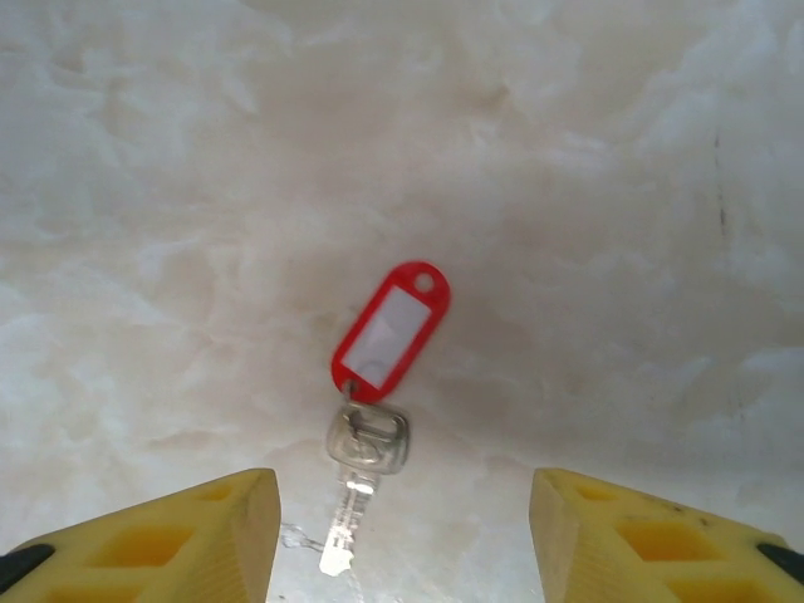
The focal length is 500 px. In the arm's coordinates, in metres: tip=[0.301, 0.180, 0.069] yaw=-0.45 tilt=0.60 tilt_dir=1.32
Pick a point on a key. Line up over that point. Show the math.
Key: at (366, 442)
Going straight down, the gripper lands at: (430, 447)
Offset right in the picture: about -0.020 m
Offset up in the picture: about 0.002 m
Picture right, in the arm's axes = (cos(yaw), sin(yaw)) = (cos(-0.45), sin(-0.45)) = (0.900, -0.435)
Picture up, in the arm's axes = (-sin(yaw), cos(yaw)) = (0.435, 0.900)
Move = offset right * picture right + offset up * picture up = -0.020 * (0.900, -0.435) + 0.002 * (0.435, 0.900) = (-0.017, 0.010) m
Goal = tip + move = (0.301, 0.180) + (-0.017, 0.010) = (0.284, 0.190) m
Length of the move = sqrt((-0.017)^2 + 0.010^2) = 0.01972 m
Lined up before the move (within 0.02 m)? 0.01972 < 0.02, so yes
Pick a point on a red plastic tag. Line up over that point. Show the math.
Red plastic tag: at (390, 329)
Going straight down, the gripper lands at: (430, 447)
Offset right in the picture: about -0.012 m
Offset up in the picture: about 0.036 m
Picture right, in the arm's axes = (cos(yaw), sin(yaw)) = (cos(-0.45), sin(-0.45)) = (0.900, -0.435)
Picture up, in the arm's axes = (-sin(yaw), cos(yaw)) = (0.435, 0.900)
Move = offset right * picture right + offset up * picture up = -0.012 * (0.900, -0.435) + 0.036 * (0.435, 0.900) = (0.005, 0.038) m
Goal = tip + move = (0.301, 0.180) + (0.005, 0.038) = (0.306, 0.218) m
Length of the move = sqrt(0.005^2 + 0.038^2) = 0.038 m
Lined up before the move (within 0.02 m)? 0.038 >= 0.02, so no
